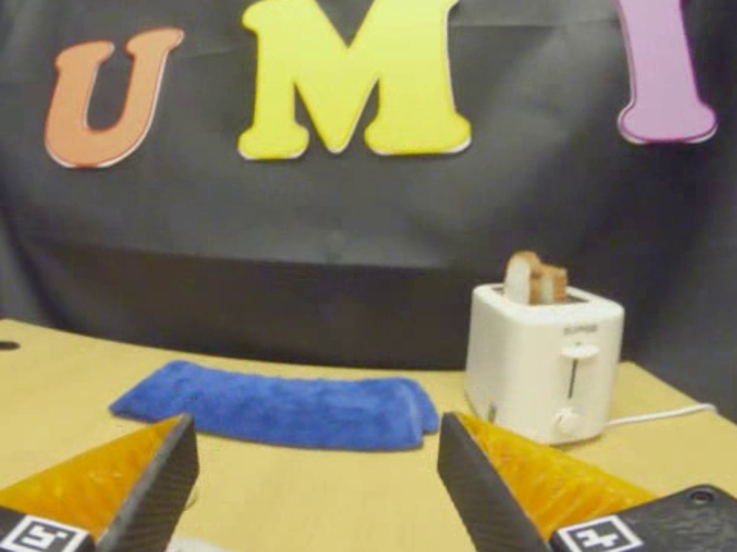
| the white toaster near (x=543, y=359) observed depth | 425 mm |
| the folded blue cloth near (x=279, y=406) observed depth | 545 mm |
| the spot at (x=716, y=176) observed depth | 535 mm |
